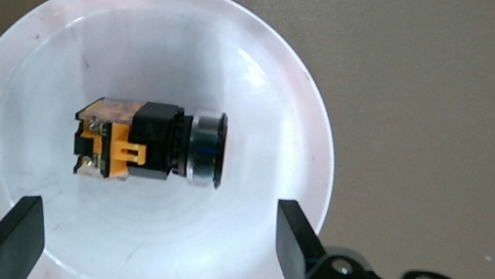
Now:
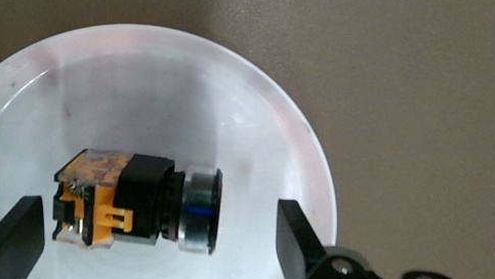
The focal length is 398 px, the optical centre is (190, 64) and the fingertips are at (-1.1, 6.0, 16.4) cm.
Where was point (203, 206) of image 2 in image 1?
[209, 145]
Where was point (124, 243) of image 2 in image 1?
[138, 177]
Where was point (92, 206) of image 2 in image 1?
[109, 142]
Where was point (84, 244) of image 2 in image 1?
[102, 176]
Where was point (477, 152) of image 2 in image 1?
[470, 105]
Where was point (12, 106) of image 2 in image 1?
[36, 57]
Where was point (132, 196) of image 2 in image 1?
[145, 133]
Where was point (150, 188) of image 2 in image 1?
[161, 126]
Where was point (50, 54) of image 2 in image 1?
[71, 8]
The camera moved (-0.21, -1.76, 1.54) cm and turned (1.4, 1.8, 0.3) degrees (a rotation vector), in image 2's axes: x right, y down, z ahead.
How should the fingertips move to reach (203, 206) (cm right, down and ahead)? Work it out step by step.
Same point in image 1: (209, 145)
Lens distortion: small
Corrected for the turn = (209, 145) rotated by (-1.4, -1.8, -0.3) degrees = (197, 155)
Shift in y = 155 - 206 = -51 px
Pixels from centre = 155 - 64 = 91 px
Depth = (focal length · move down - pixels from centre · move ahead) / shift = (398 · (-1.76) - 91 · 1.54) / (-51) = (-700.48 - 140.14) / (-51) = -840.62 / (-51) = 16.5 cm
Right of the camera = (x - centre x) · depth / focal length = (203 - 190) · 16.5 / 398 = 0.5 cm
Down from the camera = (y - centre y) · depth / focal length = (206 - 64) · 16.5 / 398 = 5.9 cm
From the fingertips = (right, down, depth) - fingertips = (0.5, 5.9, 16.5) - (-1.1, 6.0, 16.4) = (1.6, -0.1, 0.1) cm
Between the fingers? yes
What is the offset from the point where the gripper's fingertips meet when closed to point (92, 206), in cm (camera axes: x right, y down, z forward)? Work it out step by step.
Same point in image 1: (109, 142)
Lens distortion: small
Corrected for the turn = (109, 142) rotated by (-1.4, -1.8, -0.3) degrees = (96, 153)
Shift in y = 153 - 206 = -53 px
Pixels from centre = 153 - 64 = 89 px
Depth = (focal length · move down - pixels from centre · move ahead) / shift = (398 · (-1.76) - 89 · 1.54) / (-53) = (-700.48 - 137.06) / (-53) = -837.54 / (-53) = 15.8 cm
Right of the camera = (x - centre x) · depth / focal length = (92 - 190) · 15.8 / 398 = -3.9 cm
Down from the camera = (y - centre y) · depth / focal length = (206 - 64) · 15.8 / 398 = 5.6 cm
From the fingertips = (right, down, depth) - fingertips = (-3.9, 5.6, 15.8) - (-1.1, 6.0, 16.4) = (-2.8, -0.4, -0.6) cm
Between the fingers? maybe
